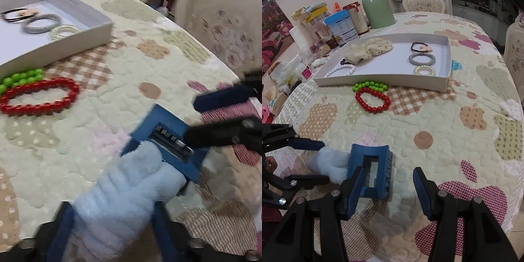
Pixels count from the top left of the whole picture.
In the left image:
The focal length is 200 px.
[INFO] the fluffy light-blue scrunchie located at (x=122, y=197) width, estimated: 0.04 metres
